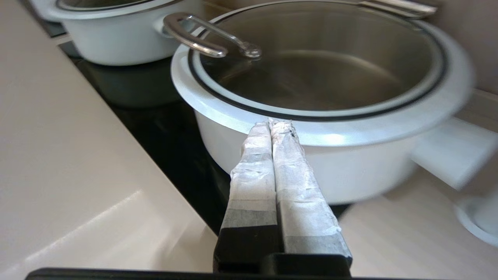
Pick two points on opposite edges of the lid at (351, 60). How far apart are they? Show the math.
Actual span ≈ 28.3 cm
Edge pixels: (190, 57), (443, 63)
Apparent span = sqrt((443 - 190)^2 + (63 - 57)^2) = 253 px
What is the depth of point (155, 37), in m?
0.517
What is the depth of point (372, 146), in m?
0.200
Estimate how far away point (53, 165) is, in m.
0.369
